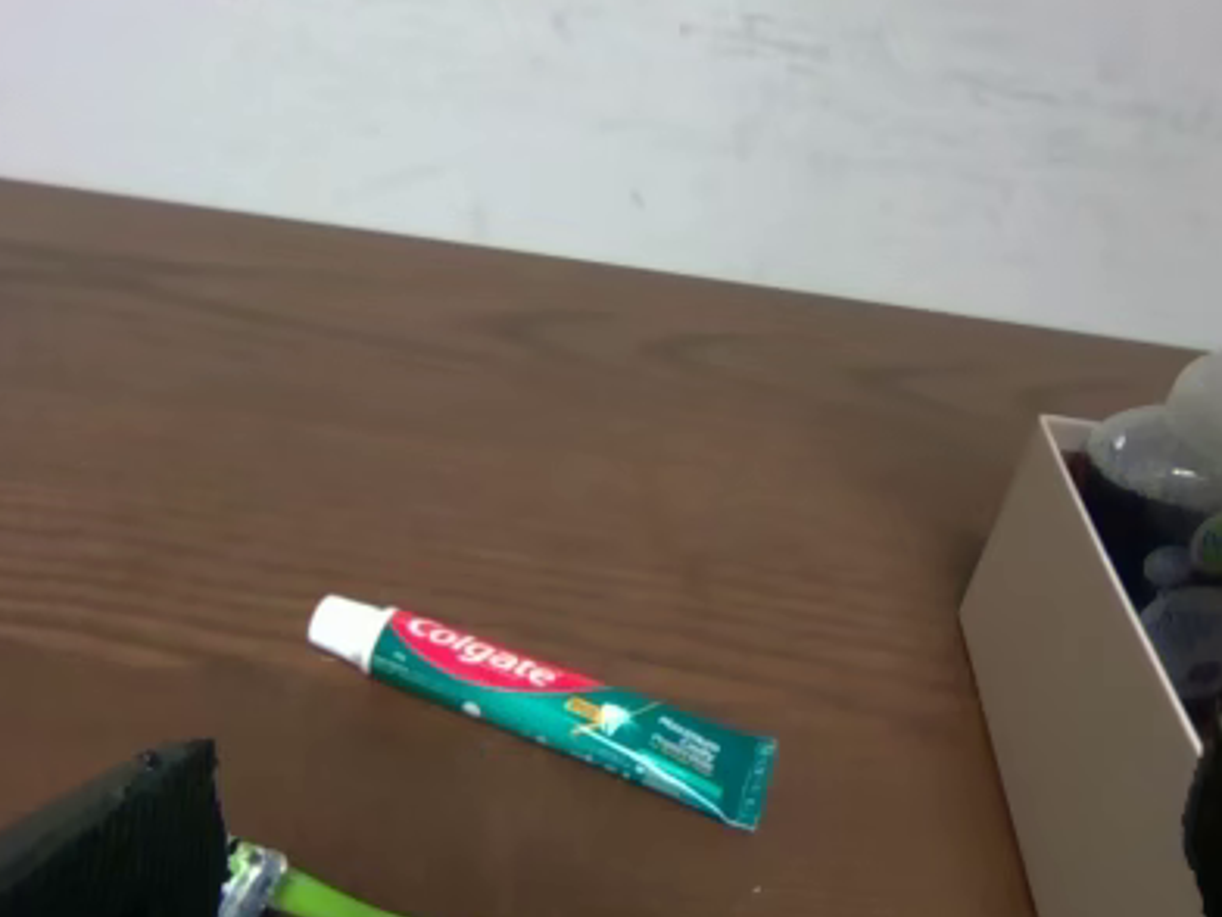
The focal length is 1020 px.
Would a ruler show the tube at pixel (600, 722) as wider than 10 millimeters? (yes/no) -> yes
The tube at pixel (600, 722) length? -> 145 millimeters
